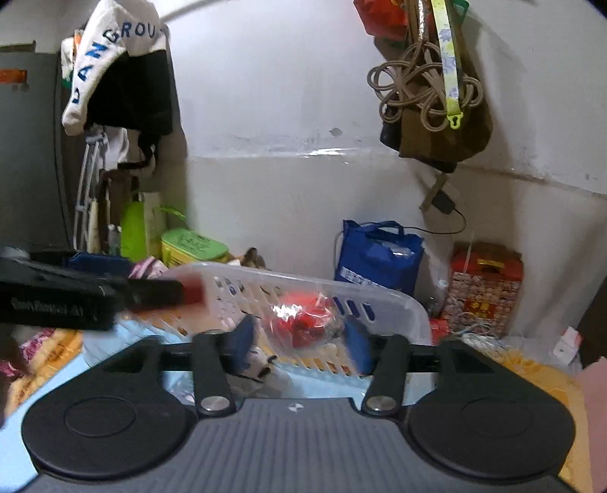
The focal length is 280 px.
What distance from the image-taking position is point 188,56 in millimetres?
894

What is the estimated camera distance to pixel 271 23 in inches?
29.68

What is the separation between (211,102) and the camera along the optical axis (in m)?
0.941

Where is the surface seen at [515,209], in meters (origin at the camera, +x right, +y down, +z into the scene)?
(0.684, -0.139, 0.700)

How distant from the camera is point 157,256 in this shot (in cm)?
107.2

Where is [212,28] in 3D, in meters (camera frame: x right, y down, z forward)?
(-0.353, -0.899, 0.819)

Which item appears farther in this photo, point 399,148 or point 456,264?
point 456,264

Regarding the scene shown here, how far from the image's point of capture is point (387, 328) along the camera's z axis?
26.9 centimetres

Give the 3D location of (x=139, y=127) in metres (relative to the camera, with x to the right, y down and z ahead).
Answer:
(-0.599, -0.465, 0.847)

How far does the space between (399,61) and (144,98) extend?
0.901 metres

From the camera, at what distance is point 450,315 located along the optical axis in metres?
0.846

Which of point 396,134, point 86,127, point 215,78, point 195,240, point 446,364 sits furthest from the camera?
point 195,240

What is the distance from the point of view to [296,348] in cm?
12.9

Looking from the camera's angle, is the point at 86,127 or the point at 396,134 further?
the point at 86,127

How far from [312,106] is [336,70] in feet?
0.490

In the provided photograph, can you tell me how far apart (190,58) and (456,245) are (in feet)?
4.064

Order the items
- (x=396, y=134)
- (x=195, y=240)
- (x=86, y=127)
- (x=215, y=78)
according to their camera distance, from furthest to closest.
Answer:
(x=195, y=240) → (x=215, y=78) → (x=86, y=127) → (x=396, y=134)

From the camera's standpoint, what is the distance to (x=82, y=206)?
1.230 m

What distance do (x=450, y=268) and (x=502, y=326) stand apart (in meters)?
0.308

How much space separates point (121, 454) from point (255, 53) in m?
1.094

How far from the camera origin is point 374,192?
2.816 ft

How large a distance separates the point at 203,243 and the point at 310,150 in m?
0.555

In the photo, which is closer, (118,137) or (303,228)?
(303,228)
